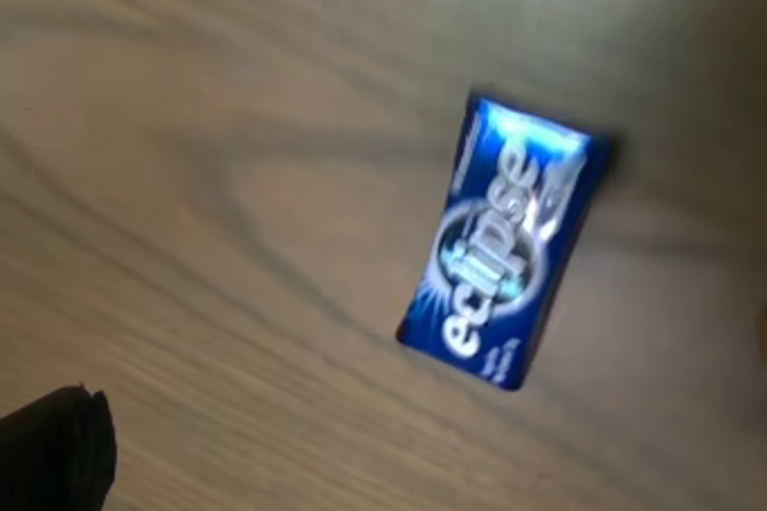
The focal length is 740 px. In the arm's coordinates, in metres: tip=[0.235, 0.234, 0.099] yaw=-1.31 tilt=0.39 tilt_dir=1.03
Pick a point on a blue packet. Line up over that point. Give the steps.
Blue packet: at (504, 244)
Going straight down, the gripper lands at: (566, 220)
Error right in the picture ≈ -0.016 m
Error up in the picture ≈ -0.008 m
Picture right, in the arm's axes = (cos(yaw), sin(yaw)) = (cos(-1.31), sin(-1.31)) = (0.258, -0.966)
Picture up, in the arm's axes = (-sin(yaw), cos(yaw)) = (0.966, 0.258)
Move = error right × picture right + error up × picture up = -0.016 × (0.258, -0.966) + (-0.008) × (0.966, 0.258) = (-0.012, 0.013) m
Target = tip + move = (0.235, 0.234) + (-0.012, 0.013) = (0.223, 0.247) m
Distance to move = √((-0.012)² + 0.013²) = 0.018 m
Lined up to begin with (within 0.02 m)? 0.018 < 0.02, so yes
